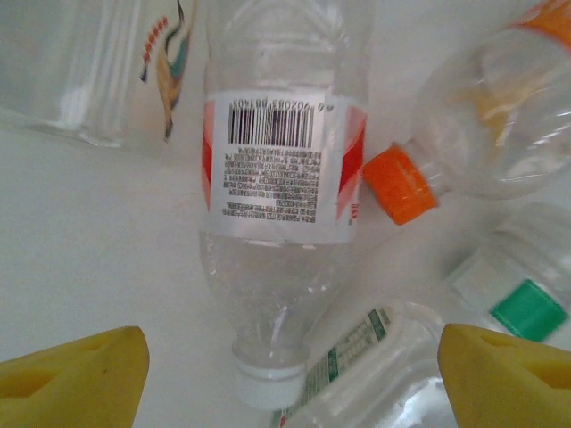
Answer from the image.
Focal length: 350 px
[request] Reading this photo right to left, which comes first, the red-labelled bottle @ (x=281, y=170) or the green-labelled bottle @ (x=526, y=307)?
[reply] the green-labelled bottle
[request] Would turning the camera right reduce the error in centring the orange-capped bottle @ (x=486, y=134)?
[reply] yes
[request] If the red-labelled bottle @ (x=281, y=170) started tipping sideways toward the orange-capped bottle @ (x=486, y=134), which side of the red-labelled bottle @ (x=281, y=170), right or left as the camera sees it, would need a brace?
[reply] right
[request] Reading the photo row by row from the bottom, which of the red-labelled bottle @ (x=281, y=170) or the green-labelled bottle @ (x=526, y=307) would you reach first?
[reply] the green-labelled bottle
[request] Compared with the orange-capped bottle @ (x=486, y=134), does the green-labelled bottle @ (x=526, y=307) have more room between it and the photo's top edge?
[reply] yes
